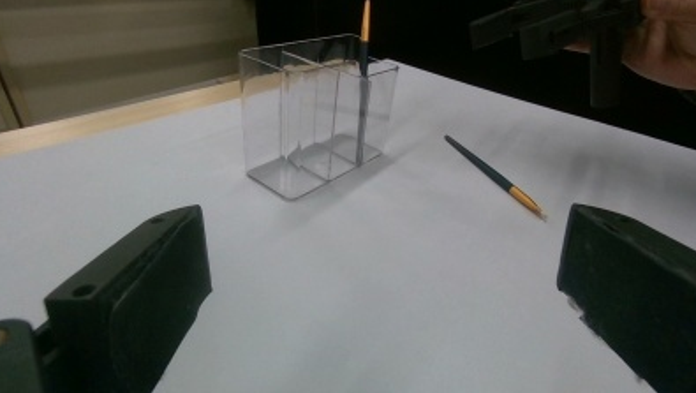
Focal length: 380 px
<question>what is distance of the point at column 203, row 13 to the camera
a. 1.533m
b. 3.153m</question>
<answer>a.</answer>
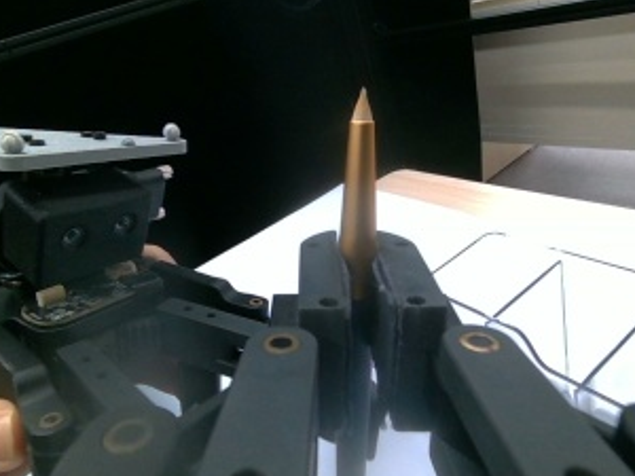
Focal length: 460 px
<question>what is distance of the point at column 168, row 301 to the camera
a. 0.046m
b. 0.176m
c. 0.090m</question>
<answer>b.</answer>
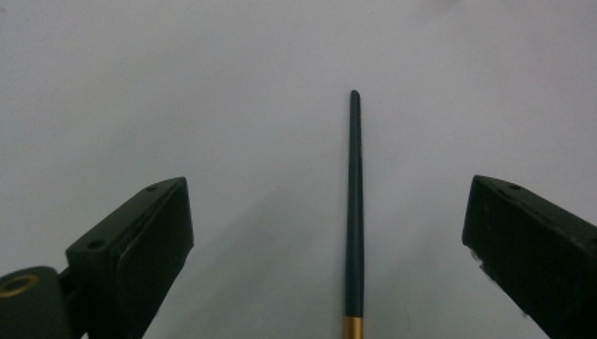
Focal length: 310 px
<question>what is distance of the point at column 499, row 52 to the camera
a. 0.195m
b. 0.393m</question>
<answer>a.</answer>
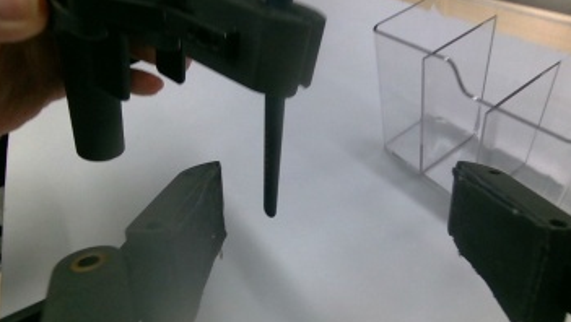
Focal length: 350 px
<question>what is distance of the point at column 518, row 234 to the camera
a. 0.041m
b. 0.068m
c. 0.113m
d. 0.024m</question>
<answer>b.</answer>
